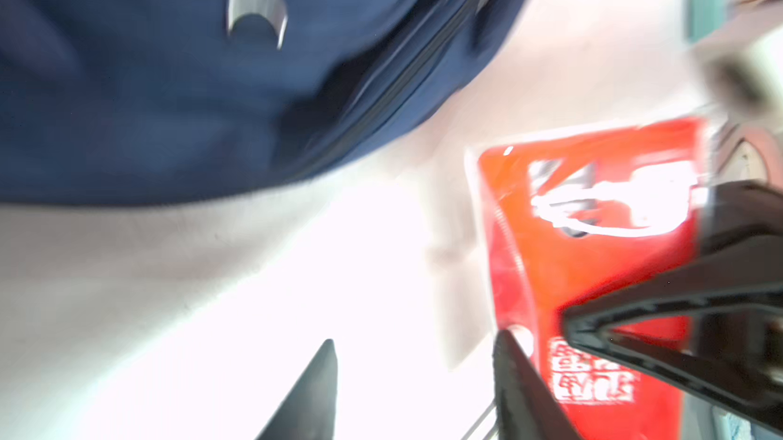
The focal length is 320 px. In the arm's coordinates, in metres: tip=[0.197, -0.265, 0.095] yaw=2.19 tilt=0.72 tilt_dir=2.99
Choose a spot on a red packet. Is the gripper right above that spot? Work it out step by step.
Red packet: at (592, 201)
Spot straight below the gripper: (323, 286)
Error right in the image ≈ 0.080 m
Error up in the image ≈ 0.042 m
Image right, in the arm's axes = (cos(yaw), sin(yaw)) = (cos(2.19), sin(2.19)) = (-0.580, 0.814)
Image up, in the arm's axes = (-sin(yaw), cos(yaw)) = (-0.814, -0.580)
Move = error right · image right + error up · image up = 0.080 · (-0.580, 0.814) + 0.042 · (-0.814, -0.580) = (-0.081, 0.041) m
New position = tip + move = (0.197, -0.265) + (-0.081, 0.041) = (0.116, -0.224) m
Distance to move = √((-0.081)² + 0.041²) = 0.091 m
Lined up (within 0.02 m)? 0.091 ≥ 0.02, so no
